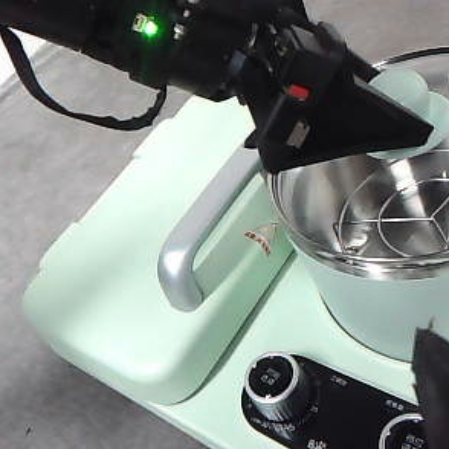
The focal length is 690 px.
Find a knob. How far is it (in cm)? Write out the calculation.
Position in the image: (277, 382)
Opposite edges: (259, 357), (297, 417)
Size in the image = √((297 - 259)² + (417 - 357)²) = 71 px
Actual size ≈ 3.9 cm
Depth = focal length · actual size / size in the image = 690 · 3.9 / 71 = 37.9 cm
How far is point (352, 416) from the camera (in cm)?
36.9
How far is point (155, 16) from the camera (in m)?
0.298
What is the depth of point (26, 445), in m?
0.526
